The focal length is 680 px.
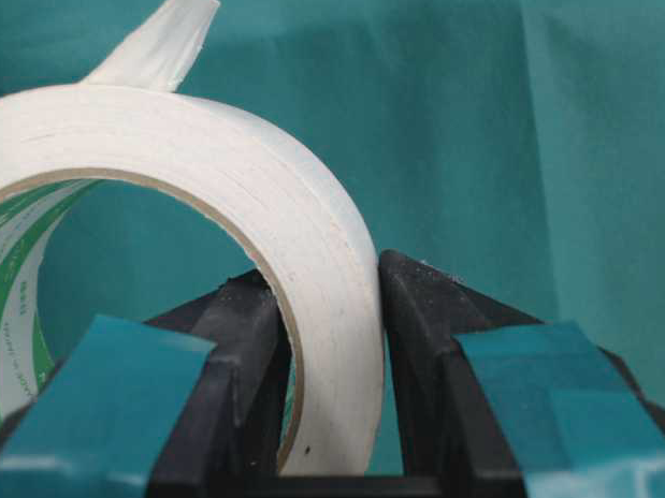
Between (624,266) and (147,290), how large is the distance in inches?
9.09

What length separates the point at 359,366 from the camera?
116 mm

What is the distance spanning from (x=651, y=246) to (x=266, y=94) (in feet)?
0.644

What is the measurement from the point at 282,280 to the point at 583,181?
25.2 centimetres

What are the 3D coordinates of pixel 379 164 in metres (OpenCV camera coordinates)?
(0.022, -0.040, 0.327)

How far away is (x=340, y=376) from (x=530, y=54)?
0.812 ft

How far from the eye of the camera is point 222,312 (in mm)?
100

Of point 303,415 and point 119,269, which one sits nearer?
point 303,415

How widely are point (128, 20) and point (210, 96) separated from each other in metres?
0.051

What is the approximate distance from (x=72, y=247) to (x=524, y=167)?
22.1 centimetres

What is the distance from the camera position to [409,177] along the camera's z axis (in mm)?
327

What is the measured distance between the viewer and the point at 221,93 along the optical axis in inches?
12.74

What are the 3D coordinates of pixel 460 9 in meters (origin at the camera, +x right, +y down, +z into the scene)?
(0.059, -0.111, 0.317)

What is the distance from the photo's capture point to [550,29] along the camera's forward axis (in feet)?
1.040

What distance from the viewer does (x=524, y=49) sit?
318mm

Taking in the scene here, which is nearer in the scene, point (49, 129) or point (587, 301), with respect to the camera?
point (49, 129)

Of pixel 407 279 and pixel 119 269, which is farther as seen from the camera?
pixel 119 269

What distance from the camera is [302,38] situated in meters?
0.320

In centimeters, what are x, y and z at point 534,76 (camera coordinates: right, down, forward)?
(9.4, -8.0, 32.0)

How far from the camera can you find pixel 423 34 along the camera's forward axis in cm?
31.9

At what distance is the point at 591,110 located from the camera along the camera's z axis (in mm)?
321
